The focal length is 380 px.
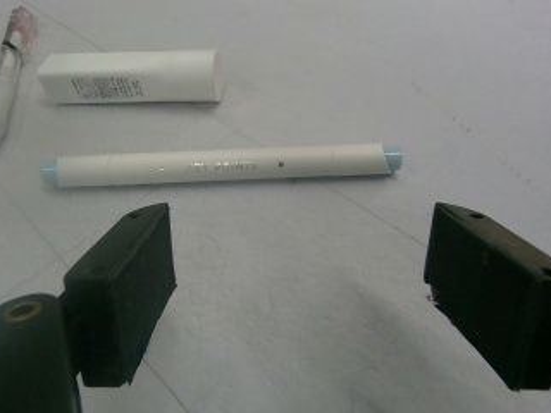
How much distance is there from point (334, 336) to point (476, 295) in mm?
51

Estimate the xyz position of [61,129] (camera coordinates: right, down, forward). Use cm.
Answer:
(-10.5, -3.8, 18.0)

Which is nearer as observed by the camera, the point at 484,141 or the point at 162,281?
the point at 162,281

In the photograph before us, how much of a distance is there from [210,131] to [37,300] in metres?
0.125

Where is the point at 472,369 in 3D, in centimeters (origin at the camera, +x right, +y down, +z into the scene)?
(5.9, 4.9, 11.3)

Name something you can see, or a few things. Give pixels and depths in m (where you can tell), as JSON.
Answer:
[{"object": "white marker", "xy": [221, 162], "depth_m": 0.151}, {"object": "short white tube", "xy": [133, 78], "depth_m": 0.177}, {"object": "clear pen", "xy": [4, 85]}]

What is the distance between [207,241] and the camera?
140 millimetres

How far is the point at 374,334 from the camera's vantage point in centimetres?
11.9

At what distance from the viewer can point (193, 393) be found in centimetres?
10.9

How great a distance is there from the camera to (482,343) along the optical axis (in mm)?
78

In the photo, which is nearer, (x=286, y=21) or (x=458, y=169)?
(x=458, y=169)

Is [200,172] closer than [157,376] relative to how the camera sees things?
No

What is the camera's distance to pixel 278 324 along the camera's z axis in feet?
0.398

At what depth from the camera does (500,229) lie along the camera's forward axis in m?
0.080

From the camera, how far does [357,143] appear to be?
0.172 meters

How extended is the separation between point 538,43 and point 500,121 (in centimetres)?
8.2

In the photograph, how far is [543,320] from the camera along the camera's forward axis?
66mm

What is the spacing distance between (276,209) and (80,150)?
97 millimetres
